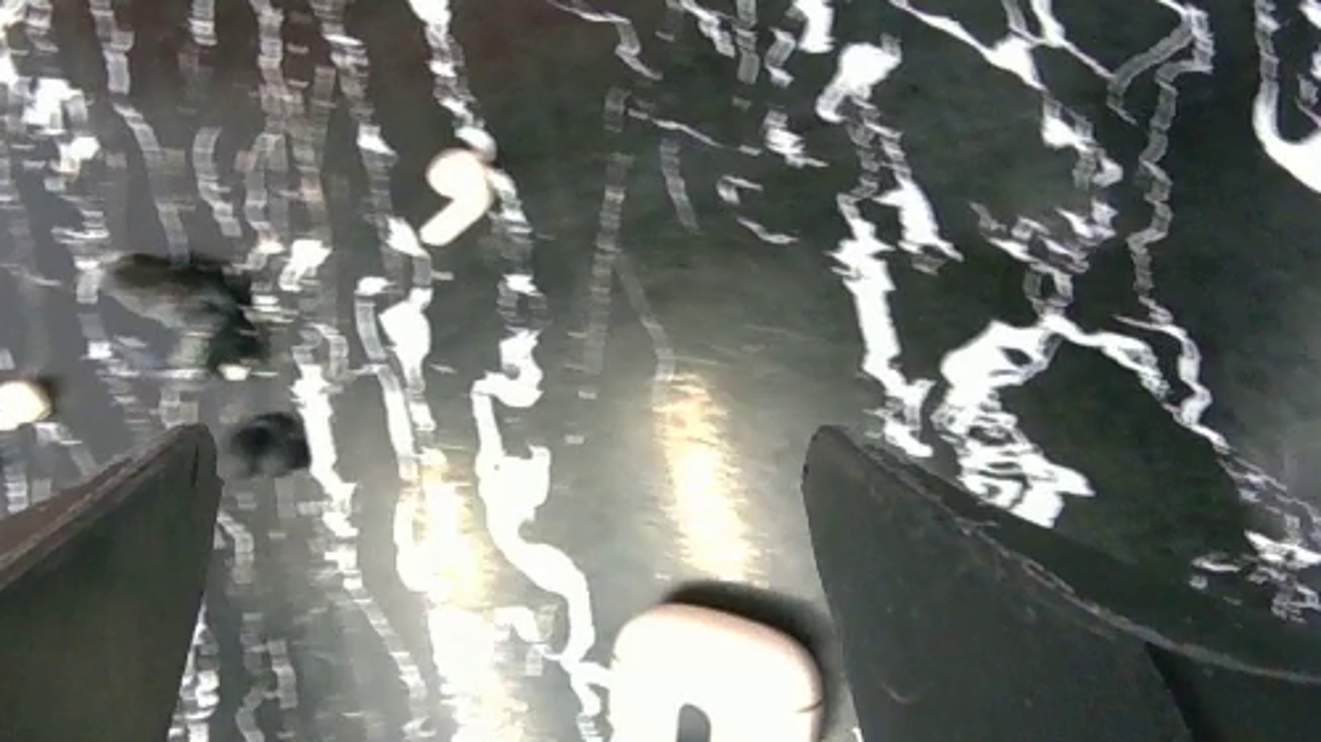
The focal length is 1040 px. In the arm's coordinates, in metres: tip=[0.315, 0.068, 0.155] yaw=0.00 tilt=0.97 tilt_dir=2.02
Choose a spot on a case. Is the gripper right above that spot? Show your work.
Case: at (717, 701)
Going straight down, the gripper lands at: (801, 366)
Gap right in the picture ≈ -0.015 m
Gap up in the picture ≈ -0.085 m
Picture right, in the arm's axes = (cos(yaw), sin(yaw)) = (cos(0.00), sin(0.00)) = (1.000, 0.000)
Picture up, in the arm's axes = (-sin(yaw), cos(yaw)) = (0.000, 1.000)
Move = gap right × picture right + gap up × picture up = -0.015 × (1.000, 0.000) + (-0.085) × (0.000, 1.000) = (-0.015, -0.085) m
Target = tip + move = (0.315, 0.068) + (-0.015, -0.085) = (0.300, -0.017) m
Length of the move = √((-0.015)² + (-0.085)²) = 0.086 m
Lined up (within 0.02 m)? 0.086 ≥ 0.02, so no
